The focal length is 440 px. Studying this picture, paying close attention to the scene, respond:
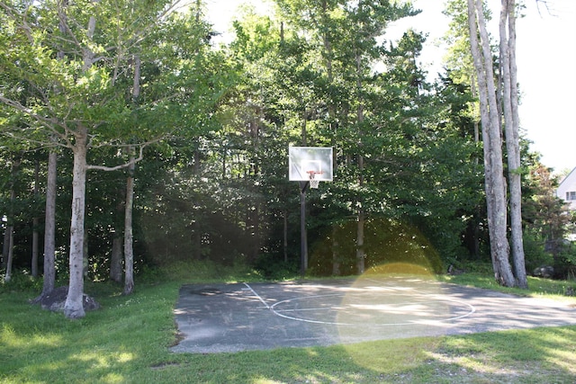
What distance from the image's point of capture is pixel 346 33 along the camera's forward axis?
1733 cm

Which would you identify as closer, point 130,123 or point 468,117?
point 130,123

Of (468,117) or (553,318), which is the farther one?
(468,117)

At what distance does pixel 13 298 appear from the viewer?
1258 cm

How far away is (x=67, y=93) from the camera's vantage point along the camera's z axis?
351 inches

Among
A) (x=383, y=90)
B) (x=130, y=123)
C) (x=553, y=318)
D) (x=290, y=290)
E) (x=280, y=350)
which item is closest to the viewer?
(x=280, y=350)

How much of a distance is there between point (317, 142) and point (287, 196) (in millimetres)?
2689

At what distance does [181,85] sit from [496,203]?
1003 centimetres

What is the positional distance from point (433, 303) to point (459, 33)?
1563cm

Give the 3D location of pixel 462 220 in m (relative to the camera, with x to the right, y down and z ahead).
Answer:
(8.24, 1.36, 21.03)

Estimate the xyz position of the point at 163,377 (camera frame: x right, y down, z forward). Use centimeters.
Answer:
(-134, 200, 479)

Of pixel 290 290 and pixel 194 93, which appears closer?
pixel 194 93

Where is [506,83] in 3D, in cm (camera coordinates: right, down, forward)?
(693, -346, 1410)

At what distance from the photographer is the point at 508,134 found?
46.6 feet

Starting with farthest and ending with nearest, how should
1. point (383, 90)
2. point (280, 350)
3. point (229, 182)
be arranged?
point (229, 182), point (383, 90), point (280, 350)

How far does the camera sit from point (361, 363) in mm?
5074

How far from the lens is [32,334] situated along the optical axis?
7812 mm

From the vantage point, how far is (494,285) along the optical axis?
1352cm

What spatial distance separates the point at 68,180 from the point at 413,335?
11990mm

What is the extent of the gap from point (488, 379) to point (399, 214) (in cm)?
1212

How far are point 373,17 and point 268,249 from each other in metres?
11.7

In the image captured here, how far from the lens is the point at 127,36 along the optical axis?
33.2 ft

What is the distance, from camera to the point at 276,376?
4.71 meters
